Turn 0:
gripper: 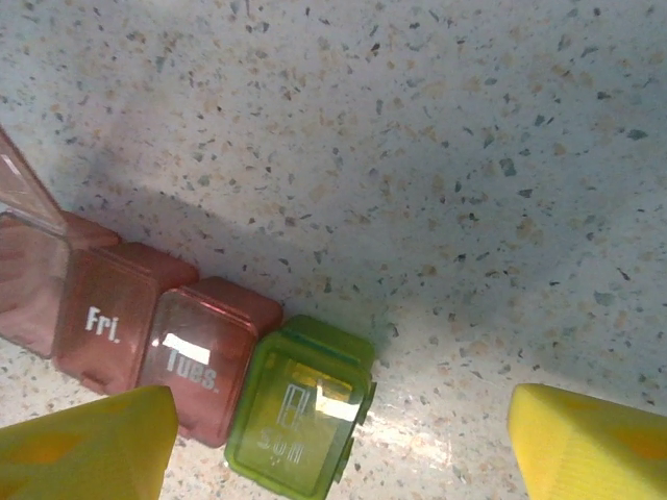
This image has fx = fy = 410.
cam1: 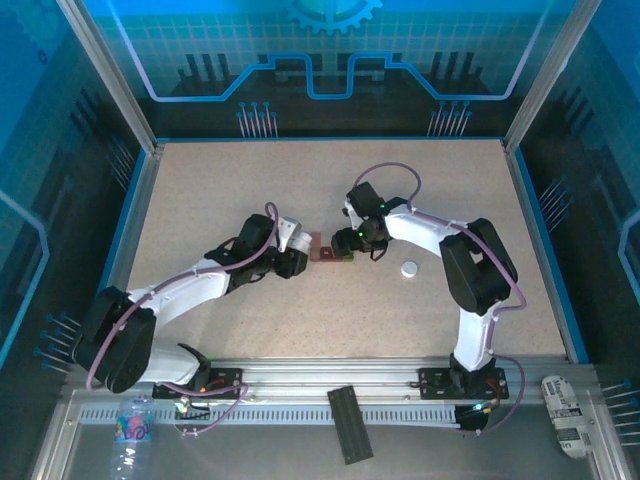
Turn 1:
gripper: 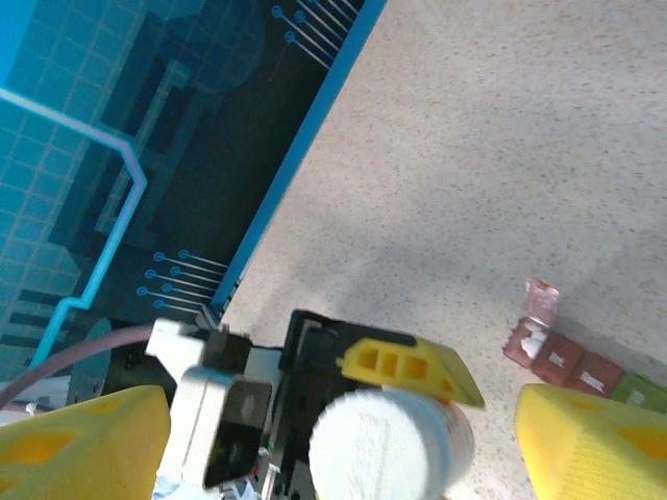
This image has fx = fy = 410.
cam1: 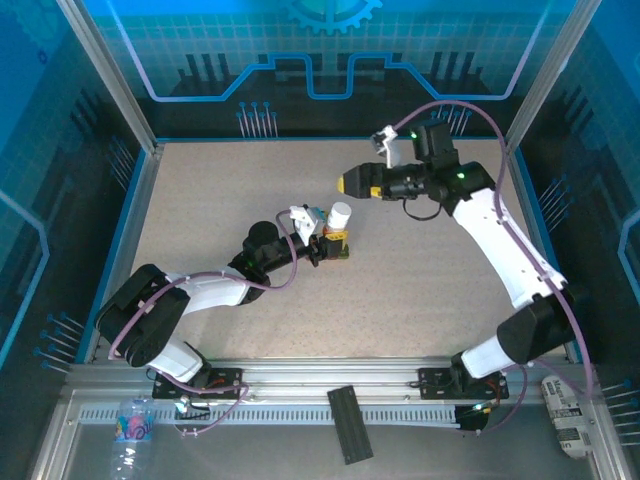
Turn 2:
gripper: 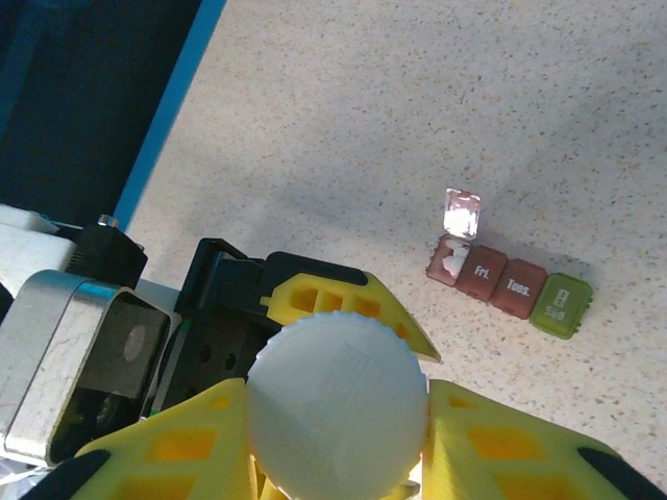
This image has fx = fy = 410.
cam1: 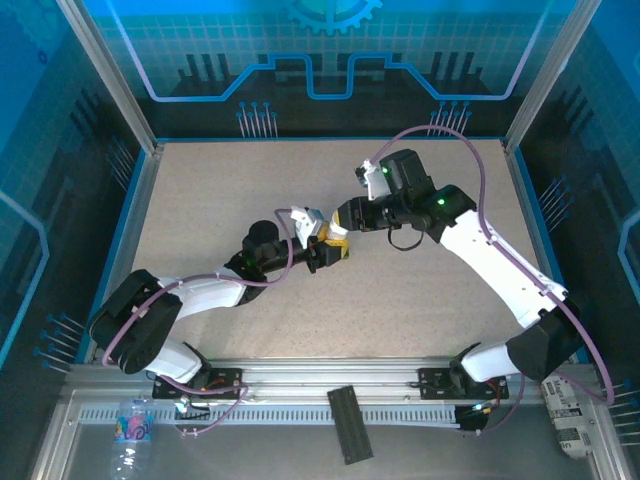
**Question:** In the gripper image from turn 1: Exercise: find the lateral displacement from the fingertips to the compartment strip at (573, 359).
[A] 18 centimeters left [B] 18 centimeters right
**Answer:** B

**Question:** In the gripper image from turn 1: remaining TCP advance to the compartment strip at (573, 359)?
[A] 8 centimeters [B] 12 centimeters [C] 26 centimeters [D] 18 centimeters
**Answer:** D

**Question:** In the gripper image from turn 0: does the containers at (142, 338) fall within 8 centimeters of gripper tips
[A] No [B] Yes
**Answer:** B

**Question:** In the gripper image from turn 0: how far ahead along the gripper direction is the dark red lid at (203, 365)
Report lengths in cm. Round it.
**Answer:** 1 centimeter.

